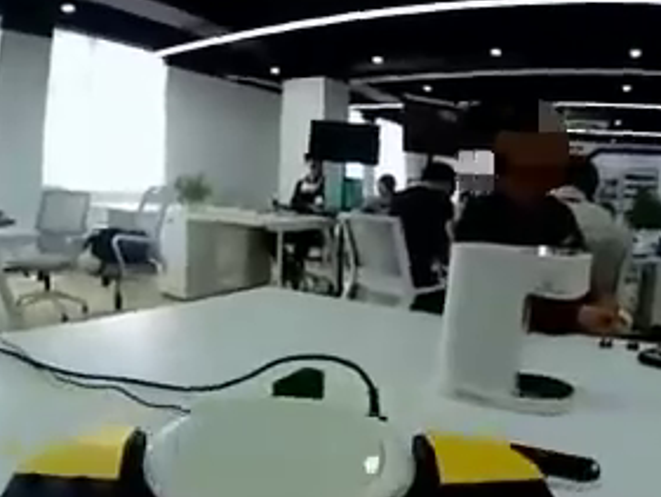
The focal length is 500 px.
Q1. Give the range difference of the point at (x=422, y=67) relative to the point at (x=170, y=406). Round it. Reply in plain English.
A1. Just about 5.1 m.

Q2. If you measured from the camera, how much farther would the point at (x=12, y=241) be than the point at (x=116, y=495)? Round it. Reply in plain English.
A2. The point at (x=12, y=241) sits 2.0 m further back.

Q3. From the camera's point of view, is the point at (x=132, y=382) more than 1 m away? Yes or no?
A3. No

